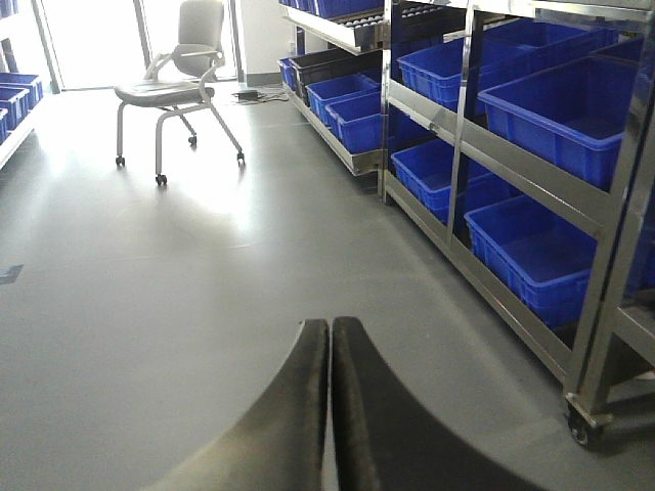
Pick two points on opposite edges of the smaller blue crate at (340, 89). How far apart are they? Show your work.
Actual size ≈ 36.5 cm
Edges: (312, 109), (362, 75)
Size in pixels = √((362 − 312)² + (109 − 75)²) = 60 px
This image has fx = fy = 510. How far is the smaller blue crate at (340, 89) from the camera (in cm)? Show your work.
Distance from the camera = focal length × actual size / size in pixels = 510 × 36.5 / 60 = 310.2 cm
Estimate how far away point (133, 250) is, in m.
2.080
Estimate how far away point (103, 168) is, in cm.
293.7
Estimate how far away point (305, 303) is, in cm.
170.7
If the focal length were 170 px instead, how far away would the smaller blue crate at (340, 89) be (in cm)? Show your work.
Distance from the camera = focal length × actual size / size in pixels = 170 × 36.5 / 60 = 103.4 cm
